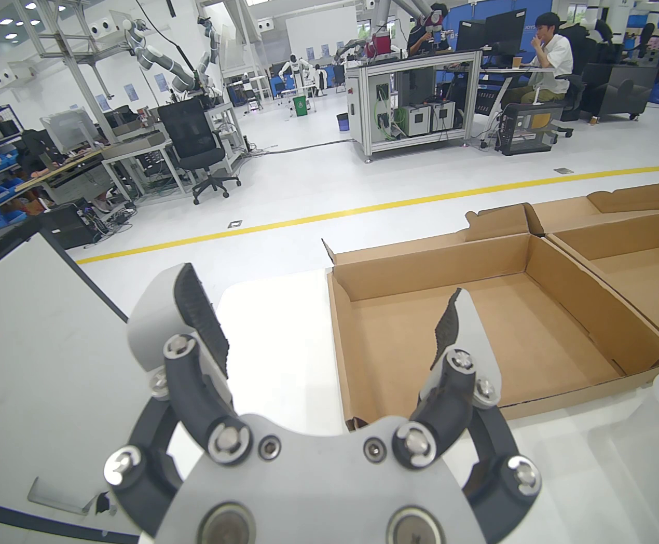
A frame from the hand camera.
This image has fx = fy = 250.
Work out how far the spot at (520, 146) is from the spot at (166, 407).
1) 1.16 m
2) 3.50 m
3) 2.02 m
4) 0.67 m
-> 2)
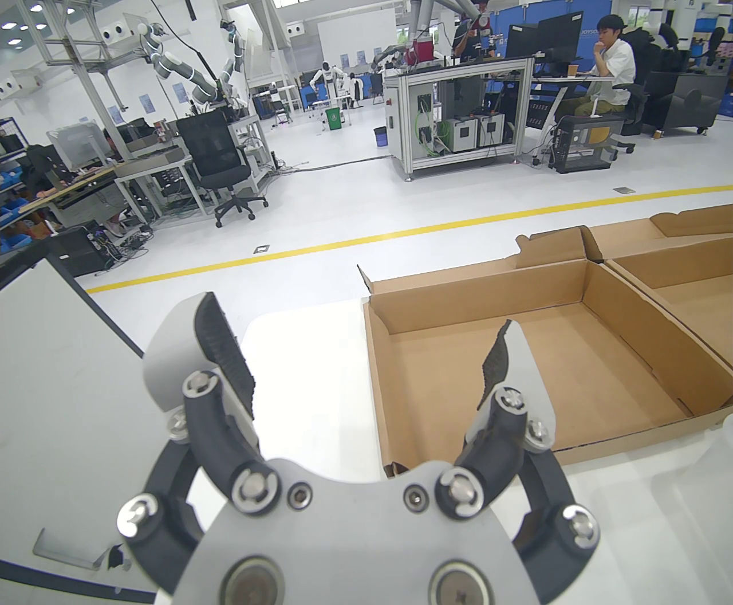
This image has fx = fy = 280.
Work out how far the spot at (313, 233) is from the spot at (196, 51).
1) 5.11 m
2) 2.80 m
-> 2)
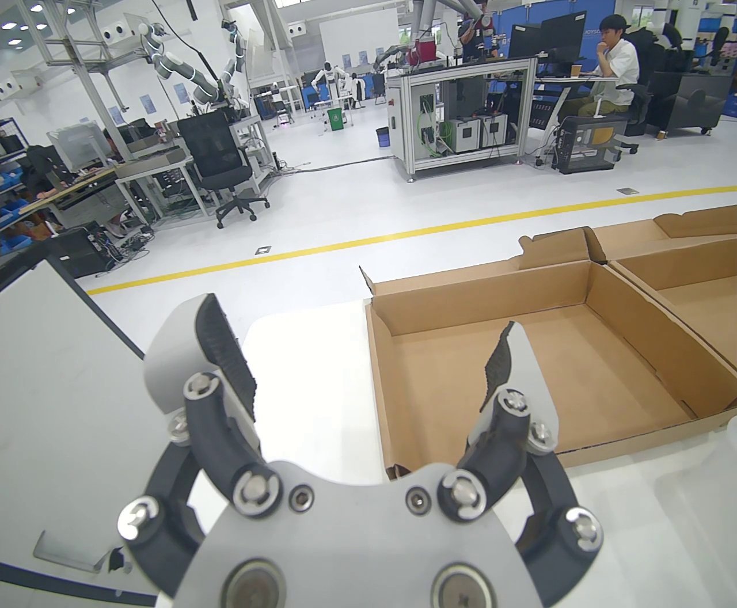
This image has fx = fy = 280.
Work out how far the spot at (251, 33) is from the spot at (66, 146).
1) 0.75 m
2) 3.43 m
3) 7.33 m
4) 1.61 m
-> 2)
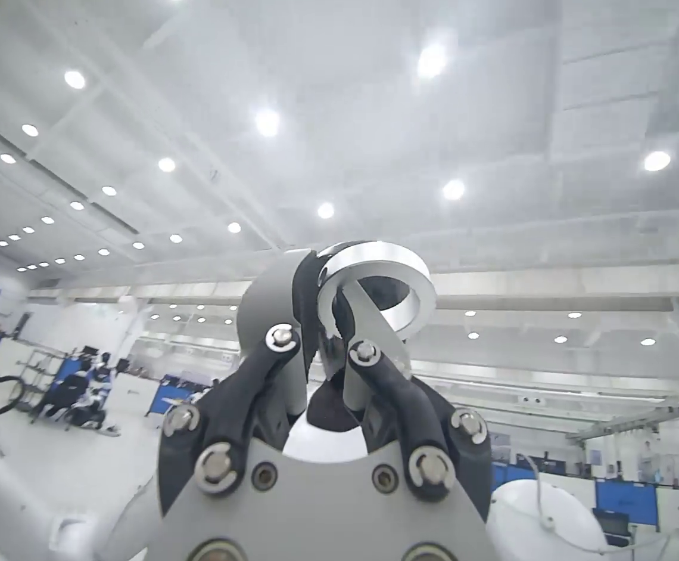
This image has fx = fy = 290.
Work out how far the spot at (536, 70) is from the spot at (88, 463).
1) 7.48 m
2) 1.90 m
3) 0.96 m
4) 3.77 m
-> 1)
